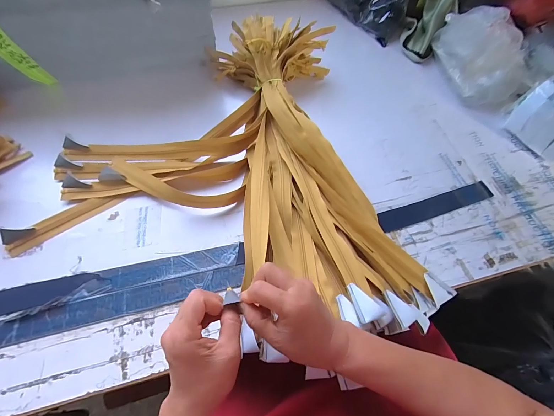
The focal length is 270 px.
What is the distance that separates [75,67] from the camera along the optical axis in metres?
0.580

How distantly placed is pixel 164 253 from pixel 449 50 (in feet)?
2.563

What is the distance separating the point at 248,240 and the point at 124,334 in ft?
0.741

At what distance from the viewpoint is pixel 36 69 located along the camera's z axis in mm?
560

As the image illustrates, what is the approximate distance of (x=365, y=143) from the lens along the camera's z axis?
605 millimetres

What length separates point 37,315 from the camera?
404mm

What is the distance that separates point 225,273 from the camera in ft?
1.461

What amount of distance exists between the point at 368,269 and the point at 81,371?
0.423 metres

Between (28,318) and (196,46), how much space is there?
0.587 m

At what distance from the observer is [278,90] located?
556mm

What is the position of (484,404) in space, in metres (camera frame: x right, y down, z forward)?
(0.204, 0.193, 0.268)

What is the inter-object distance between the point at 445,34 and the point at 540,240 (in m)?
0.504

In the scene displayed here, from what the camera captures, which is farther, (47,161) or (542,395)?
(542,395)

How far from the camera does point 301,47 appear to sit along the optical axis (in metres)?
0.596

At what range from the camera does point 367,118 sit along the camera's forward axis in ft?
2.085

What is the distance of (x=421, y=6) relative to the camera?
0.740 meters

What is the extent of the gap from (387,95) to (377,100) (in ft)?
0.111

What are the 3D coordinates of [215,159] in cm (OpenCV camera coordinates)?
(-12.1, -9.5, 53.5)

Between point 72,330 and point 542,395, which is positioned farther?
point 542,395

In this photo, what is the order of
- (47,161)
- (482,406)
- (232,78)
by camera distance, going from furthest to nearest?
(232,78) → (47,161) → (482,406)

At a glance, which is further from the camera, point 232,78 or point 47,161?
point 232,78

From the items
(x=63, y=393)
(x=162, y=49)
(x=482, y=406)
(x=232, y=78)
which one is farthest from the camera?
(x=232, y=78)

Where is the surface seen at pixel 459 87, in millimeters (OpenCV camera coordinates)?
(426, -281, 637)
